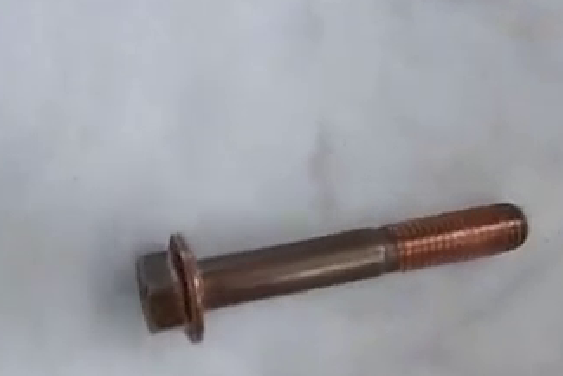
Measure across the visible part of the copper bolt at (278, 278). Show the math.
True span ≈ 6.6 cm
Edge pixels: (139, 292), (469, 261)
Span in the image = sqrt((469 - 139)^2 + (292 - 261)^2) = 331 px
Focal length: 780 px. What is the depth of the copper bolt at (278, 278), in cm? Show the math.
Depth = focal length * true span / span in the image = 780 * 6.6 / 331 = 15.6 cm
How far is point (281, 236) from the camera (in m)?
0.156
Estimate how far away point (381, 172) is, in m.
0.156
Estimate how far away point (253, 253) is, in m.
0.149
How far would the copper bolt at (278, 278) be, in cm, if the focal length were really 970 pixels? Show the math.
Depth = focal length * true span / span in the image = 970 * 6.6 / 331 = 19.3 cm
